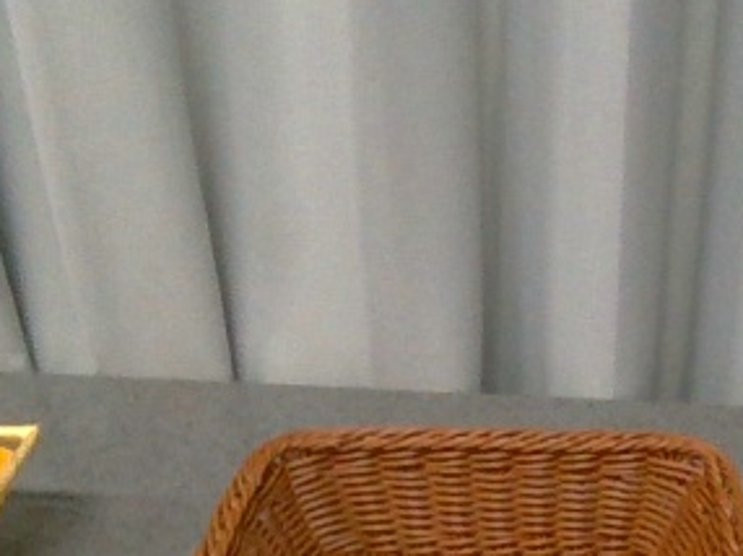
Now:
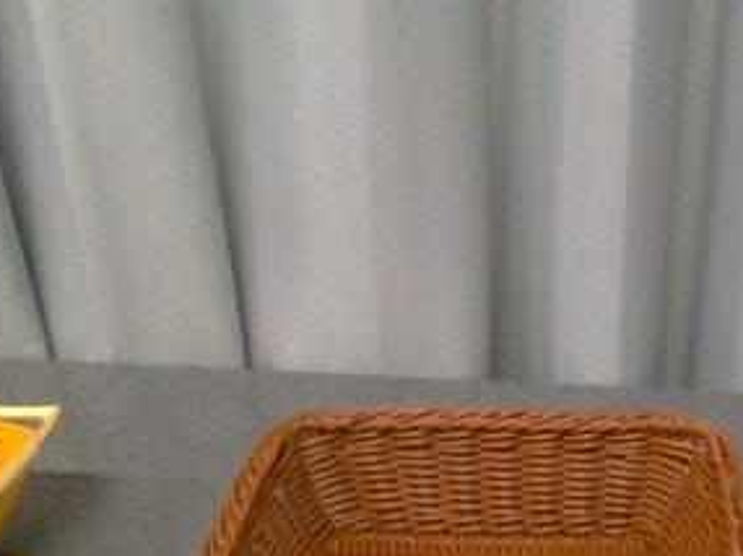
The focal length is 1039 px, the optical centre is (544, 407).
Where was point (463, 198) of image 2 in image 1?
[455, 208]
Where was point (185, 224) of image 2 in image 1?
[170, 234]
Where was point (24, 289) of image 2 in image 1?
[5, 300]
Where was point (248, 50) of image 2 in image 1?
[233, 56]
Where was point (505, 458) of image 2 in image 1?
[498, 479]
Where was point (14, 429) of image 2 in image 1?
out of view
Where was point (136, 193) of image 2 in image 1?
[119, 203]
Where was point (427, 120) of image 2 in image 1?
[418, 128]
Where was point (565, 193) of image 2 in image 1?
[559, 202]
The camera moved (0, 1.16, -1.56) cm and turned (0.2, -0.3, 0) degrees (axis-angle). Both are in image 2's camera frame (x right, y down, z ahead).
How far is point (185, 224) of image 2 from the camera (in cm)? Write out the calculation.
In image 1: (170, 234)
Lens distortion: small
With the camera's turn undone = (170, 234) rotated by (-0.2, 0.3, 0) degrees = (176, 238)
Disparity in y = 238 - 224 = 14 px
Pixels from centre = 238 - 407 = -169 px
Depth = (focal length × move down - pixels from centre × move ahead) / disparity = (1039 × 1.16 - (-169) × (-1.56)) / 14 = (1205.24 - 263.64) / 14 = 941.6 / 14 = 67.3 cm
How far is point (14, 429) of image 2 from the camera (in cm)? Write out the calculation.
In image 1: out of view, so can't triangulate
Depth ≈ 55.7 cm
